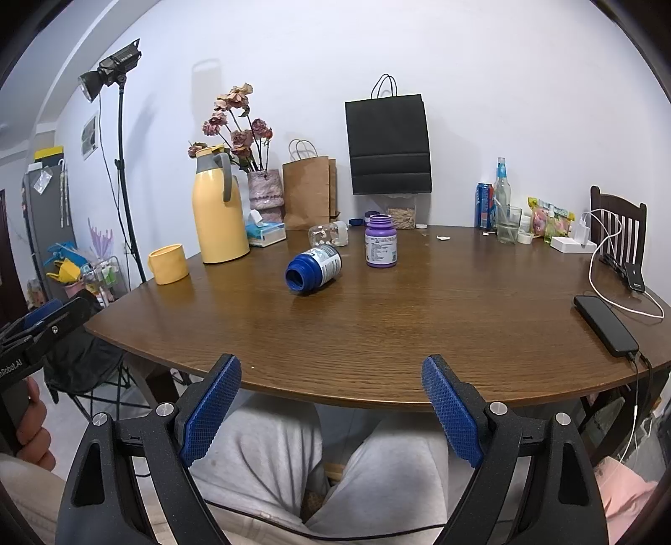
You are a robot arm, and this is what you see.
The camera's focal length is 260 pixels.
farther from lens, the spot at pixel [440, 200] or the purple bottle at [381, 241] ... spot at pixel [440, 200]
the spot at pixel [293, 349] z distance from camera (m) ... 0.290
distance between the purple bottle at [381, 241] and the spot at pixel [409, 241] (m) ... 0.236
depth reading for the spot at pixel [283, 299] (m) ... 0.407
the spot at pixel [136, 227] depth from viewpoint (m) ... 1.260
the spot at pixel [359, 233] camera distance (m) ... 0.797
